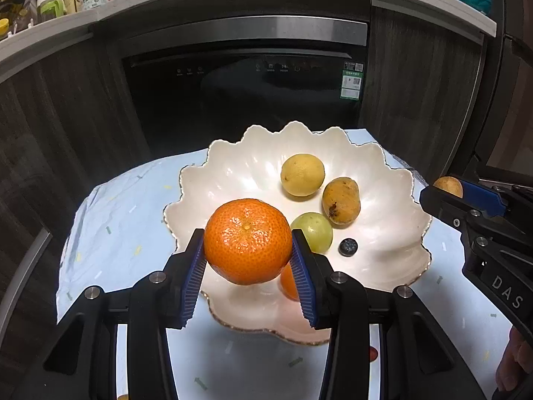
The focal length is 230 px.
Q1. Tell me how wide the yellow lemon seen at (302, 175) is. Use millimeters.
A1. 56

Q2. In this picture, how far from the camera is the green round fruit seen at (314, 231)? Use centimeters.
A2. 21

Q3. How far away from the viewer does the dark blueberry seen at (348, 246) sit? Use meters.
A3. 0.22

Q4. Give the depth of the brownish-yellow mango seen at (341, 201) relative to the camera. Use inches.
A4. 10

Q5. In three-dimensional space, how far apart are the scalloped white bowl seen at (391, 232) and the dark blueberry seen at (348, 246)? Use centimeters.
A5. 6

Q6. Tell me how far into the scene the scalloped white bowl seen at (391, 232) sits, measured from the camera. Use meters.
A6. 0.22

